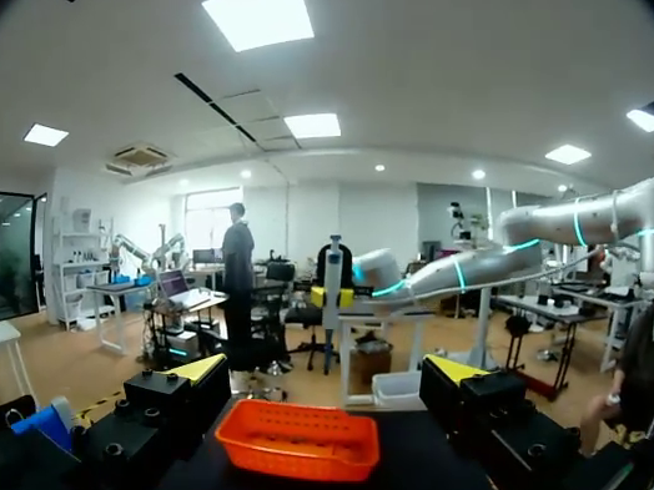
1. Need depth of the point at (423, 81) from the camera. (in feet) Roughly is fine. Just the number.
6
2. Is the point at (136, 341) set back farther from the camera than the point at (496, 197)? (yes/no)
No
3. What depth would a depth sensor at the camera report for the point at (320, 464) in feet? Roughly is fine. Just the number.
1
4. What depth would a depth sensor at the camera report for the point at (377, 360) in feet? Roughly is fine. Just the number.
7
5. Can you measure the point at (496, 197) to the point at (205, 454) in feet? Roughly is fine. Just the number.
21
